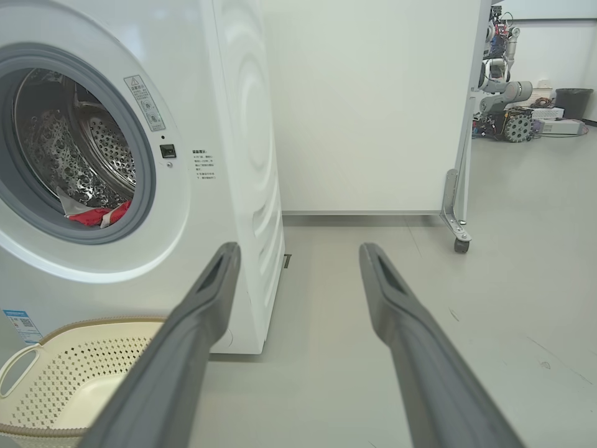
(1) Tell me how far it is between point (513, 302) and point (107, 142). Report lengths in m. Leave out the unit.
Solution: 1.04
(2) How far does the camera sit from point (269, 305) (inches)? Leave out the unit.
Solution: 28
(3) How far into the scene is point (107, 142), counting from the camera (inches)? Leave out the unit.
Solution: 26
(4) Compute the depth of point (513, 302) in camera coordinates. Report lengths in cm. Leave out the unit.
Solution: 79
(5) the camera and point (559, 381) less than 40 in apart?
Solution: Yes.
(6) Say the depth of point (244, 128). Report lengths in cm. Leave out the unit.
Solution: 56
